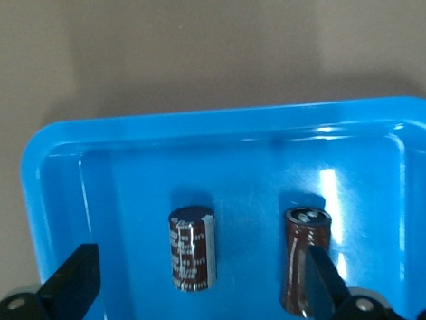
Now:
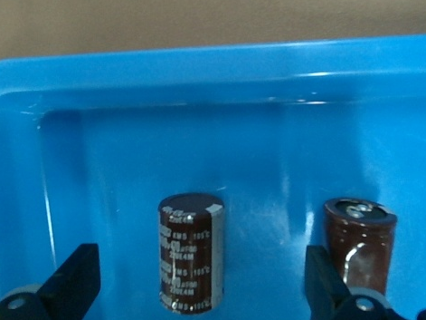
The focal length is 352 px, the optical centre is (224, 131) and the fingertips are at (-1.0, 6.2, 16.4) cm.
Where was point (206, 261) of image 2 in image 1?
[202, 254]
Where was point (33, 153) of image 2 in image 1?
[77, 181]
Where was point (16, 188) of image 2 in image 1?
[67, 205]
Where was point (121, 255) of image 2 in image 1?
[143, 250]
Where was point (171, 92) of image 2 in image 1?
[175, 139]
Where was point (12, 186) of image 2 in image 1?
[64, 204]
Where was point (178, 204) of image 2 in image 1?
[182, 215]
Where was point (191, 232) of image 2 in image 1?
[191, 235]
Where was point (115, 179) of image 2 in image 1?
[136, 197]
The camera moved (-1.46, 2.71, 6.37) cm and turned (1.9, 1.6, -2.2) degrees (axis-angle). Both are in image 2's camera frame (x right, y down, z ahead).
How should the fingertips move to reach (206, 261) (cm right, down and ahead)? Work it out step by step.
Match in image 1: (202, 254)
Lens distortion: small
Without the rotation = (202, 254) rotated by (-1.9, -1.6, 2.2) degrees = (187, 266)
Parallax in x = 187 − 206 = -19 px
Pixels from centre = 187 − 224 = -37 px
Depth = (focal length × move right − pixels from centre × move ahead) ÷ parallax = (352 × (-1.46) − (-37) × 6.37) ÷ (-19) = (-513.92 − (-235.69)) ÷ (-19) = -278.23 ÷ (-19) = 14.6 cm
Right of the camera = (x − centre x) × depth ÷ focal length = (206 − 224) × 14.6 ÷ 352 = -0.7 cm
Down from the camera = (y − centre y) × depth ÷ focal length = (261 − 131) × 14.6 ÷ 352 = 5.4 cm
From the fingertips = (right, down, depth) − fingertips = (-0.7, 5.4, 14.6) − (-1.0, 6.2, 16.4) = (0.3, -0.8, -1.8) cm
Between the fingers? yes
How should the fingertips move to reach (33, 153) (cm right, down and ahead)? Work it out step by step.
Match in image 1: (77, 181)
Lens distortion: small
Without the rotation = (77, 181) rotated by (-1.9, -1.6, 2.2) degrees = (62, 188)
Parallax in y = 188 − 153 = 35 px
Pixels from centre = 188 − 131 = 57 px
Depth = (focal length × move down − pixels from centre × move ahead) ÷ parallax = (352 × 2.71 − 57 × 6.37) ÷ 35 = (953.92 − 363.09) ÷ 35 = 590.83 ÷ 35 = 16.9 cm
Right of the camera = (x − centre x) × depth ÷ focal length = (33 − 224) × 16.9 ÷ 352 = -9.2 cm
Down from the camera = (y − centre y) × depth ÷ focal length = (153 − 131) × 16.9 ÷ 352 = 1.1 cm
From the fingertips = (right, down, depth) − fingertips = (-9.2, 1.1, 16.9) − (-1.0, 6.2, 16.4) = (-8.2, -5.1, 0.5) cm
Between the fingers? no
